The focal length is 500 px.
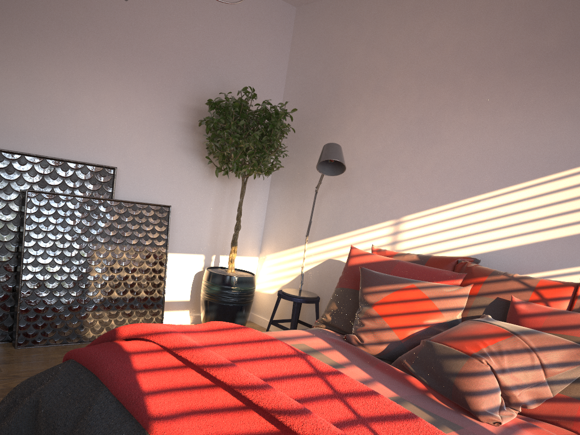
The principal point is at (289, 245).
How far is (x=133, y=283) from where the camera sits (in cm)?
371

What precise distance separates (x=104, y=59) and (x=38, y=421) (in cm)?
261

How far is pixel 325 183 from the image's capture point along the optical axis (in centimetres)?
413

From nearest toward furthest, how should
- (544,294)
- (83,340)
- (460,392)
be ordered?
1. (460,392)
2. (544,294)
3. (83,340)

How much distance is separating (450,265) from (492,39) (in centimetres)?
143

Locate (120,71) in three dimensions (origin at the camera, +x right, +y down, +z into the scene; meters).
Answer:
(-1.22, -1.26, 3.62)

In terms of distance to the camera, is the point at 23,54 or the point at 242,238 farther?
the point at 242,238

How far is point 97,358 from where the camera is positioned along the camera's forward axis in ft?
6.23

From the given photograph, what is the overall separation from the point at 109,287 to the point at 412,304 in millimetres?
2170

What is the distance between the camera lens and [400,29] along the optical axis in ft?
12.0

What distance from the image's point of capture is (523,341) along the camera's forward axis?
2.02 m

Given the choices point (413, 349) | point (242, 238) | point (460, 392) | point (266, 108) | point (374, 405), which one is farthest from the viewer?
point (242, 238)

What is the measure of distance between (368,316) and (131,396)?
1348 mm

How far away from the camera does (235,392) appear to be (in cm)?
166

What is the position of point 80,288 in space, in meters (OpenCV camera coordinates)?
(-1.44, 0.30, 3.46)

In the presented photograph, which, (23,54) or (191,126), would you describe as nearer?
(23,54)

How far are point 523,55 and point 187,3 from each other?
2458 millimetres

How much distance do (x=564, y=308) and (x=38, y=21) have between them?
139 inches

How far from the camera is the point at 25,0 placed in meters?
3.16

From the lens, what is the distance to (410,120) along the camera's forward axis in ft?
11.6

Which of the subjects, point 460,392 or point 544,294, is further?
point 544,294

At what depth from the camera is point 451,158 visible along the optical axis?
329cm

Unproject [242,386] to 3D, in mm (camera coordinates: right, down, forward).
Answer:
(-147, 433, 1543)
